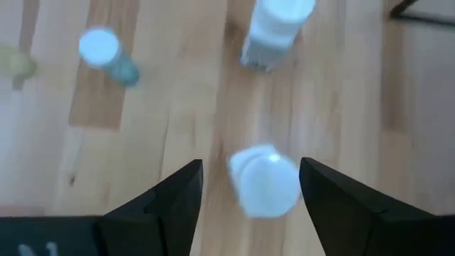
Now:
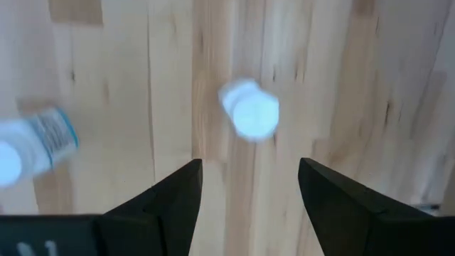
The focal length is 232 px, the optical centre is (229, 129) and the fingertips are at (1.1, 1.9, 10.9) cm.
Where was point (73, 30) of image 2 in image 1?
[86, 133]
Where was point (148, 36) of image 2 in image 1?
[164, 142]
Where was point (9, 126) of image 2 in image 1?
out of view
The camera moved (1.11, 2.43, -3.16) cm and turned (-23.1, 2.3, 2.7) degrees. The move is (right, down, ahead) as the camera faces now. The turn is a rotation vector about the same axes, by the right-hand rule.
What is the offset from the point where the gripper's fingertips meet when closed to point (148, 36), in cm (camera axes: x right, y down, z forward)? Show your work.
Match in image 1: (164, 142)
Lens distortion: small, but there's too little parallax to triangulate reliably
Depth ≈ 23.5 cm
Right of the camera = (x - centre x) × depth / focal length = (148 - 229) × 23.5 / 232 = -8.2 cm
Down from the camera = (y - centre y) × depth / focal length = (36 - 129) × 23.5 / 232 = -9.4 cm
Offset = (right, down, depth) - fingertips = (-8.2, -9.4, 23.5) - (1.1, 1.9, 10.9) = (-9.3, -11.3, 12.6) cm
Would closing now pinch that exact spot? no
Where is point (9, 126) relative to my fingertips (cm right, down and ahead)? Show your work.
Match in image 1: out of view, so can't triangulate
Depth ≈ 18.3 cm
Right of the camera ≈ -17.6 cm
Down from the camera ≈ -0.2 cm
Offset = (right, down, depth) - fingertips = (-17.6, -0.2, 18.3) - (1.1, 1.9, 10.9) = (-18.7, -2.1, 7.4) cm
Would closing now pinch that exact spot? no
